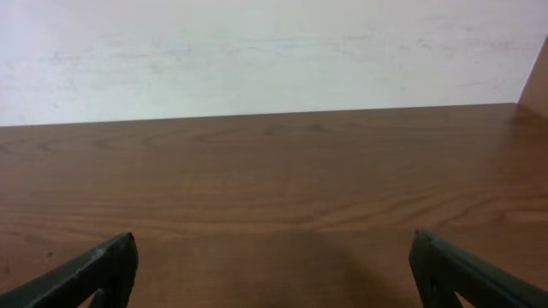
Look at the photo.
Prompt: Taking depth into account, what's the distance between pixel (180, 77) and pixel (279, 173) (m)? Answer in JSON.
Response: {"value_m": 0.313}

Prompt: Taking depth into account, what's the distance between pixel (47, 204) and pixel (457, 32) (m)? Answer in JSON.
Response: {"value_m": 0.751}

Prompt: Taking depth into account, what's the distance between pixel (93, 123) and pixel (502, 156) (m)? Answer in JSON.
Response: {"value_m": 0.782}

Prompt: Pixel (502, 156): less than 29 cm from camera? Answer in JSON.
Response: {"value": false}

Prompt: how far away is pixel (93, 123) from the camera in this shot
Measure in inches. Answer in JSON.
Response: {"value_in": 24.1}

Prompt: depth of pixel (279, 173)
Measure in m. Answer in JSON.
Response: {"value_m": 0.421}

